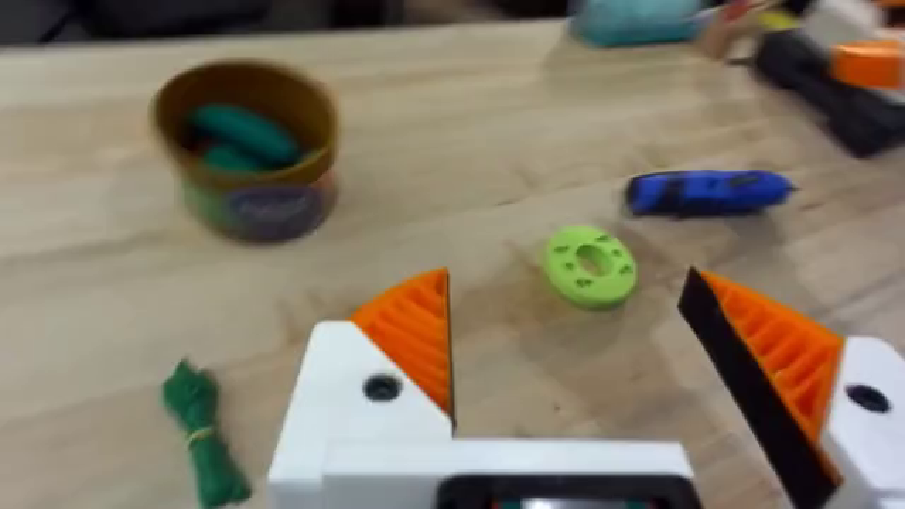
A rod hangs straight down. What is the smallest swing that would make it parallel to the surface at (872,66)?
2°
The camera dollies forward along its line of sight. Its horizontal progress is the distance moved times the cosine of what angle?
52°
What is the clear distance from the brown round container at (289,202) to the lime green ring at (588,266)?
20.0 centimeters
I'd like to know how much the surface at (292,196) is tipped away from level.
86°
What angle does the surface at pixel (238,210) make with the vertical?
4°
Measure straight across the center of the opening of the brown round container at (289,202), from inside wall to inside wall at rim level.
12.2 centimeters
